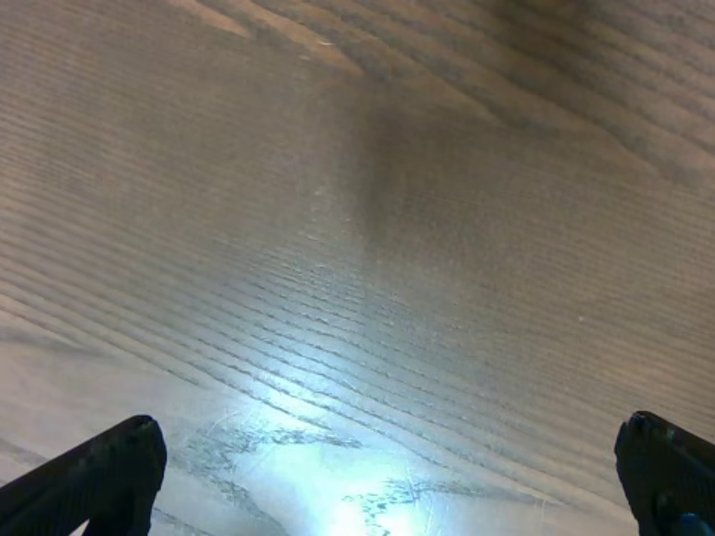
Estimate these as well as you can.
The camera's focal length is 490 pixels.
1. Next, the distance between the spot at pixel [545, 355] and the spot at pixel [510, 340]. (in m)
approx. 0.021 m
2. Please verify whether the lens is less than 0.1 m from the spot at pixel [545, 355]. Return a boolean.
false
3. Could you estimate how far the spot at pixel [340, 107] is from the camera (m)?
approx. 0.248 m
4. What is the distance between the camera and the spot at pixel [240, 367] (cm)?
approx. 25.8 cm
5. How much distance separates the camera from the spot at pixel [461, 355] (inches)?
approx. 9.8 in
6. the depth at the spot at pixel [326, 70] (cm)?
approx. 24.8 cm
